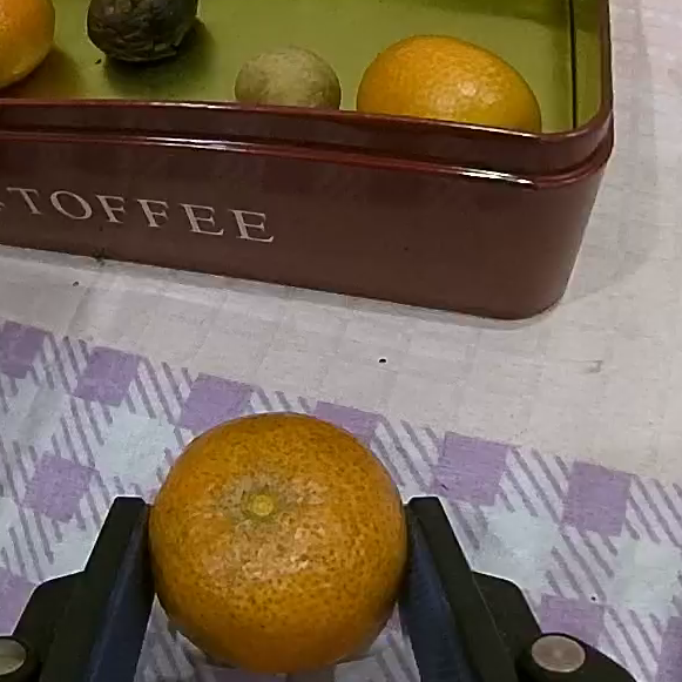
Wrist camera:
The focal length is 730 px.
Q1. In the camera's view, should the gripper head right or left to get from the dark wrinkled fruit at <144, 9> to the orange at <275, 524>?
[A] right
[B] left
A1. A

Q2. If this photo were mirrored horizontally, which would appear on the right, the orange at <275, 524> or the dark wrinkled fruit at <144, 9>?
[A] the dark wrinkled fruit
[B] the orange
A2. A

